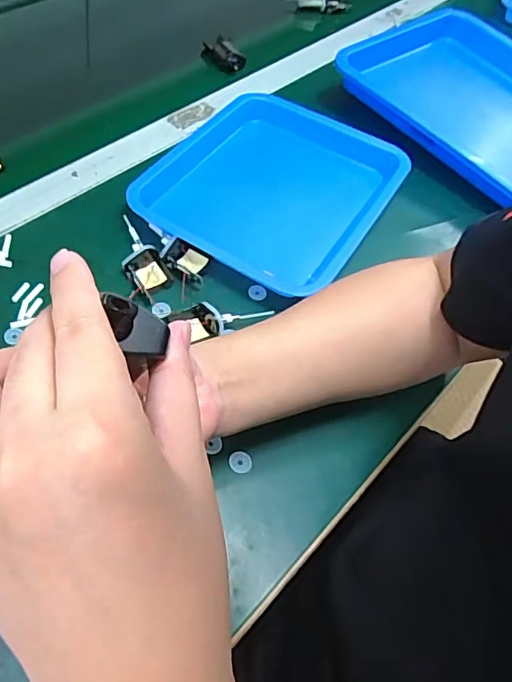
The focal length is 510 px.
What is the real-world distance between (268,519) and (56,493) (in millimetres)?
274

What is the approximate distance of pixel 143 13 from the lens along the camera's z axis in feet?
3.555

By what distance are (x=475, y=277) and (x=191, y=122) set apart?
0.420m

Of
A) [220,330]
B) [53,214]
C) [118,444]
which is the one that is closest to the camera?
[118,444]

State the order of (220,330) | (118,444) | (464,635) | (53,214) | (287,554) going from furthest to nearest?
(53,214)
(220,330)
(287,554)
(464,635)
(118,444)

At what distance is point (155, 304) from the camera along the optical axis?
47.0cm

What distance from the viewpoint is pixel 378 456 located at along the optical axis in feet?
1.433

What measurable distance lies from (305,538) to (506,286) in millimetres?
210

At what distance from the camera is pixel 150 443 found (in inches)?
5.74

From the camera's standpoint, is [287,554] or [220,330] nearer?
[287,554]

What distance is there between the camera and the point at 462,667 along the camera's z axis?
26.9cm

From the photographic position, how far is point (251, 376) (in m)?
0.348

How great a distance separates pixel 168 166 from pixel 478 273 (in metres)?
0.333

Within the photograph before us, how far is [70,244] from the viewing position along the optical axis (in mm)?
487

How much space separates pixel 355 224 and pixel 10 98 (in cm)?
80.3

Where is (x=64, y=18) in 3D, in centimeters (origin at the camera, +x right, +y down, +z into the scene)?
(-36.1, -59.6, 89.1)

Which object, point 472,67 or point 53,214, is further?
point 472,67

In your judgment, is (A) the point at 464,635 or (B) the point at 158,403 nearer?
(B) the point at 158,403

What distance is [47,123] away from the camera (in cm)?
114.6

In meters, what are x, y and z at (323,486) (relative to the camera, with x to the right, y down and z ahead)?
(0.044, 0.111, 0.413)

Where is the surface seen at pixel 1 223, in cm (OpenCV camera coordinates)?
(-26.3, -12.0, 48.0)

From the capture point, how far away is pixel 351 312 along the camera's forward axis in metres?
0.399

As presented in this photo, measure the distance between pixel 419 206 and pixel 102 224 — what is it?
358 mm
